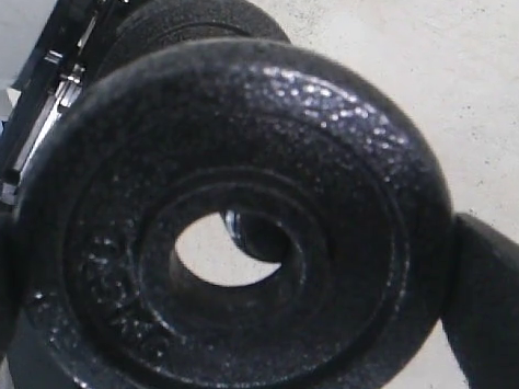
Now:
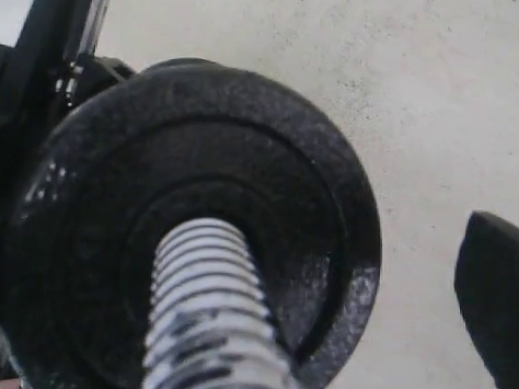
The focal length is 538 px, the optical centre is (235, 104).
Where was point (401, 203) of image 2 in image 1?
hidden
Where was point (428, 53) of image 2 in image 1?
out of view
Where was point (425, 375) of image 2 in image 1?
hidden
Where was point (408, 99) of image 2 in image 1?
[345, 29]
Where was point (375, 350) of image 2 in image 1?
hidden
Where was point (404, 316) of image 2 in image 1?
hidden
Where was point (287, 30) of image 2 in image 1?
out of view
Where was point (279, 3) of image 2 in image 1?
out of view
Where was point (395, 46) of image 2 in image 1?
out of view
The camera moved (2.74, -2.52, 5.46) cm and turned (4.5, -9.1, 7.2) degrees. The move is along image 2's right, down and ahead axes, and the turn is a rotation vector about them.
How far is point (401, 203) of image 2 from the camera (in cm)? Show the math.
In image 1: hidden, so can't triangulate
Estimated depth ≈ 21.9 cm
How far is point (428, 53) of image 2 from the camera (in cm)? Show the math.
In image 1: out of view, so can't triangulate
Estimated depth ≈ 21.7 cm
